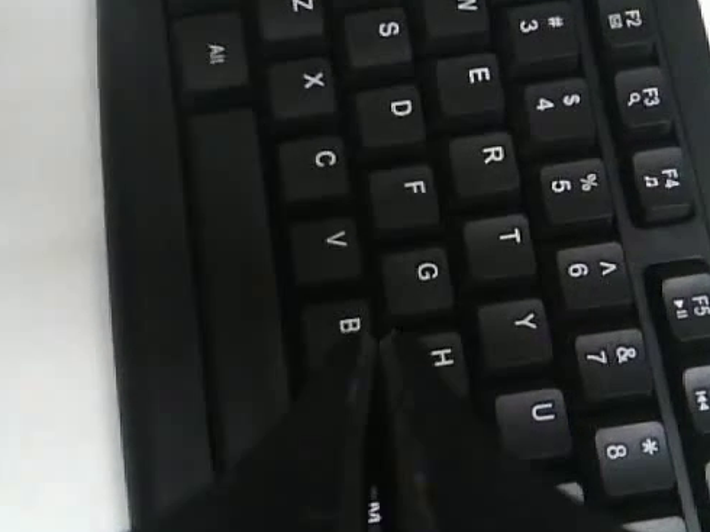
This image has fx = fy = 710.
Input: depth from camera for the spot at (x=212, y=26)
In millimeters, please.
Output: 162 millimeters.
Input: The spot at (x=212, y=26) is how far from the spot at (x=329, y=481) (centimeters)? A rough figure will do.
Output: 12 centimeters.
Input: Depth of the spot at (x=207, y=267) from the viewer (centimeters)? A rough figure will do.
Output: 16 centimeters.
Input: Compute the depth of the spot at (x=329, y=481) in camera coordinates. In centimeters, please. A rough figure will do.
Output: 7 centimeters.
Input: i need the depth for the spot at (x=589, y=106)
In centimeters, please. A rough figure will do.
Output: 16 centimeters.
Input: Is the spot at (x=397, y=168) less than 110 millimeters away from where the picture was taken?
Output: Nope.
